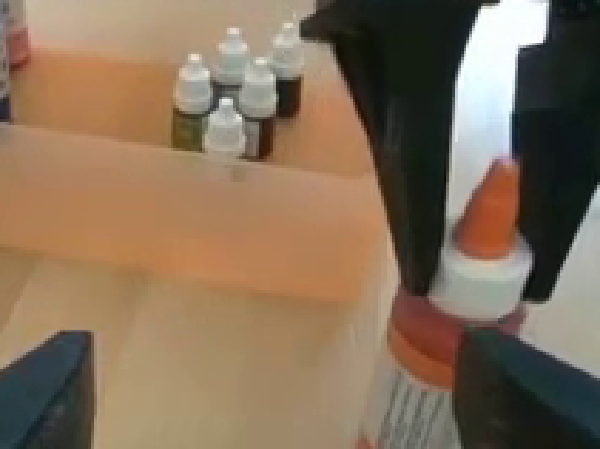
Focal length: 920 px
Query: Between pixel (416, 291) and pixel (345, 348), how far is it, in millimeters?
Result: 106 mm
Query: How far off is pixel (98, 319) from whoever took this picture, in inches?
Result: 13.6 in
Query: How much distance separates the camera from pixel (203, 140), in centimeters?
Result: 42.3 cm
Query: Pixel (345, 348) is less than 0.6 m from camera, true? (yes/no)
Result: yes
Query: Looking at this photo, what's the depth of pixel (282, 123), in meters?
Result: 0.474 m
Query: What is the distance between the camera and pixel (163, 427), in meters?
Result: 0.310 m
